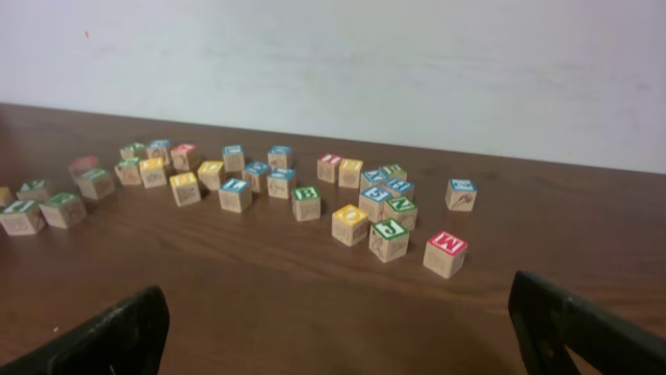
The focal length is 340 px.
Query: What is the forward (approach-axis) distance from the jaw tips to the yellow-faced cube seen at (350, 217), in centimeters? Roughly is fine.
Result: 25 centimeters
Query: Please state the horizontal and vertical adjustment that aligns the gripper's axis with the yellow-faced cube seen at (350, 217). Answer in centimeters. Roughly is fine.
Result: right: 2 centimeters; down: 12 centimeters
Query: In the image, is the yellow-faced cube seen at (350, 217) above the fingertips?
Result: yes
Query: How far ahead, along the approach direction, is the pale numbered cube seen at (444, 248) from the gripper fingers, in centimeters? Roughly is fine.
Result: 20 centimeters
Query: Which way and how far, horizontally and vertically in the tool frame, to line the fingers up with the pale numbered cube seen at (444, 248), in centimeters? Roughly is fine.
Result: right: 11 centimeters; down: 12 centimeters
